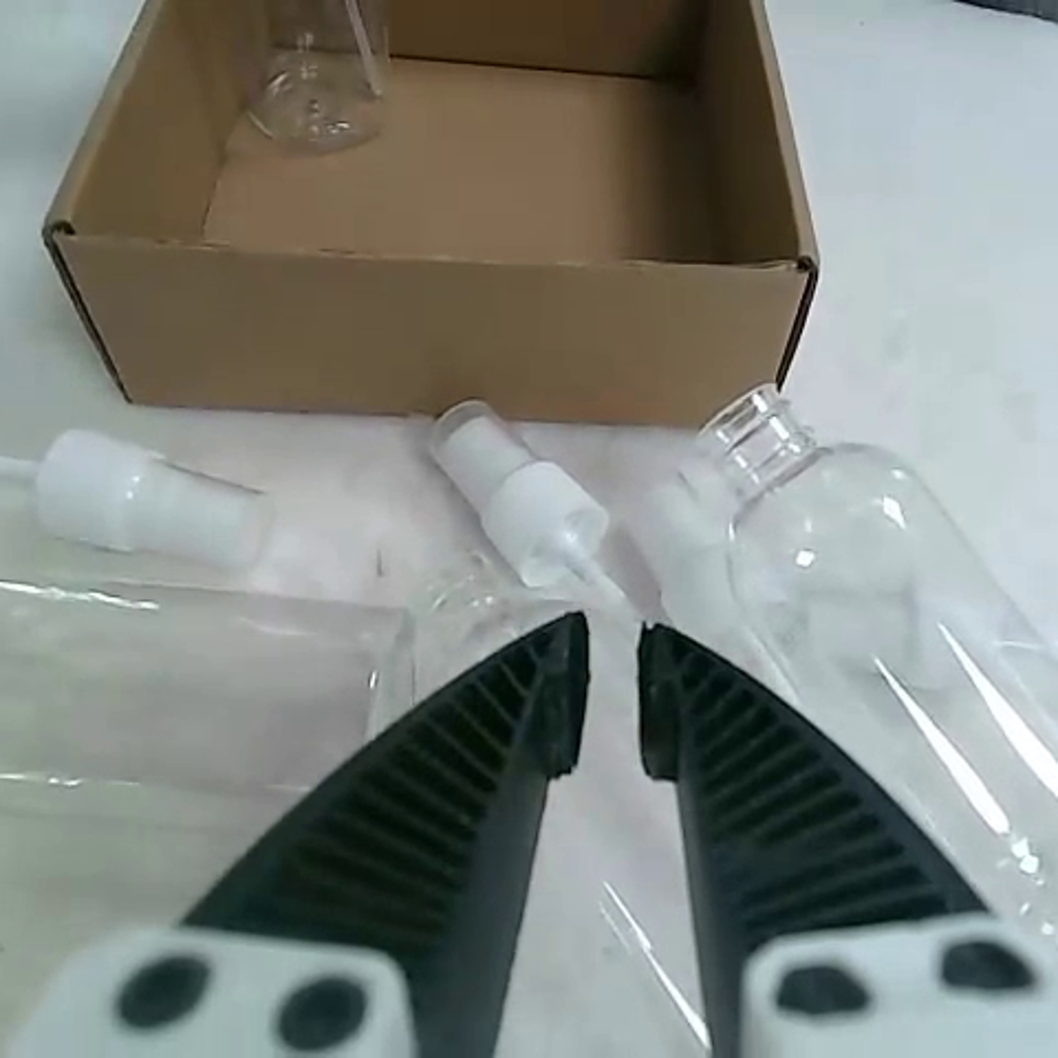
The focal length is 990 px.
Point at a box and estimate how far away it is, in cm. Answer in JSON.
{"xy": [439, 307], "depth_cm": 21.7}
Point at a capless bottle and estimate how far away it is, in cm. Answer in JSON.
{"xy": [944, 640], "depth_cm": 23.5}
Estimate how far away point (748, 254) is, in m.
0.263
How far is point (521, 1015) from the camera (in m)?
0.175
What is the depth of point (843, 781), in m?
0.103
